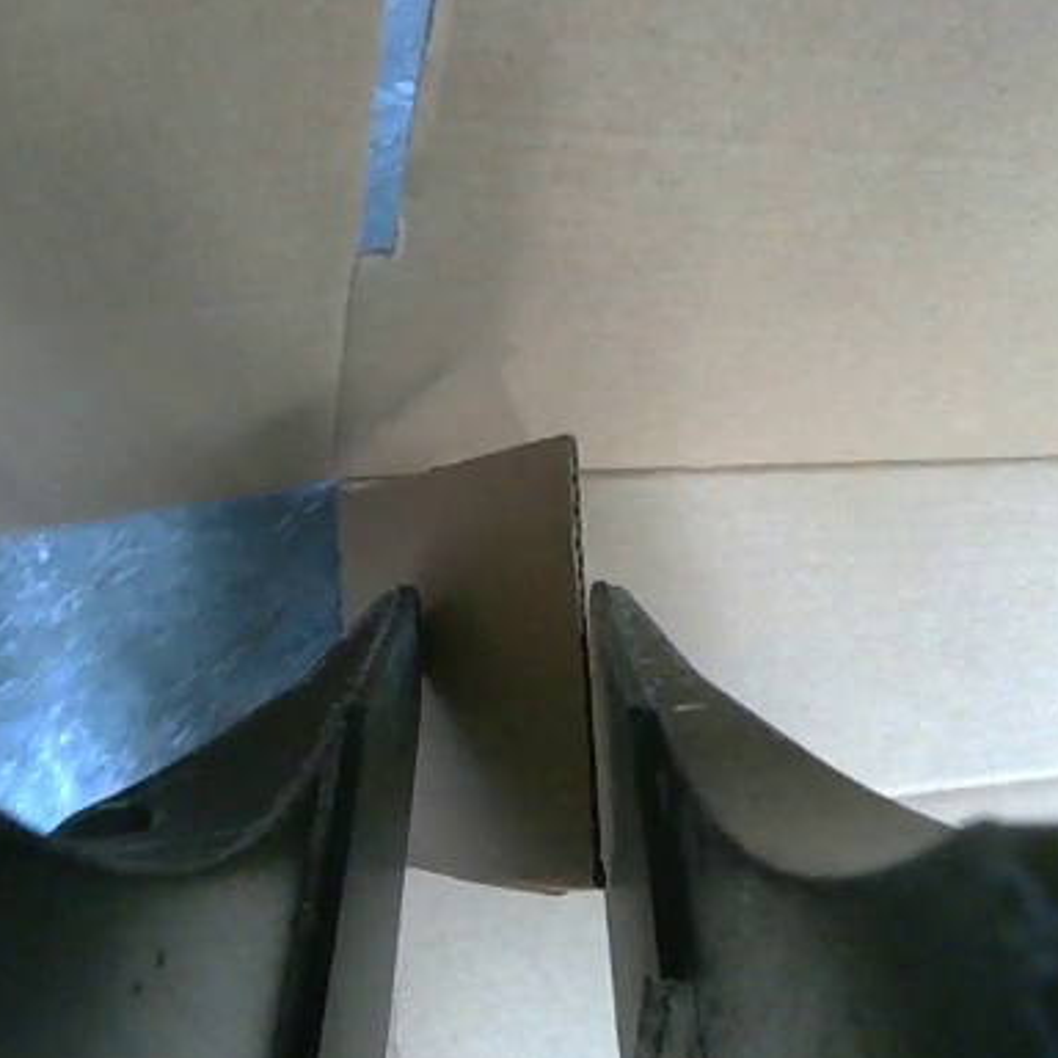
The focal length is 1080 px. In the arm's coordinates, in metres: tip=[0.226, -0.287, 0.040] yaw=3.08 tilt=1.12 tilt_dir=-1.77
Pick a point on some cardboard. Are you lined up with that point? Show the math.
Cardboard: at (480, 533)
Spot straight below the gripper: (504, 618)
Error right in the image ≈ -0.007 m
Error up in the image ≈ 0.010 m
Image right, in the arm's axes = (cos(yaw), sin(yaw)) = (cos(3.08), sin(3.08)) = (-0.998, 0.062)
Image up, in the arm's axes = (-sin(yaw), cos(yaw)) = (-0.062, -0.998)
Move = error right · image right + error up · image up = -0.007 · (-0.998, 0.062) + 0.010 · (-0.062, -0.998) = (0.006, -0.010) m
Target = tip + move = (0.226, -0.287) + (0.006, -0.010) = (0.232, -0.297) m
Length of the move = √(0.006² + (-0.010)²) = 0.012 m
Lined up (within 0.02 m)? 0.012 < 0.02, so yes
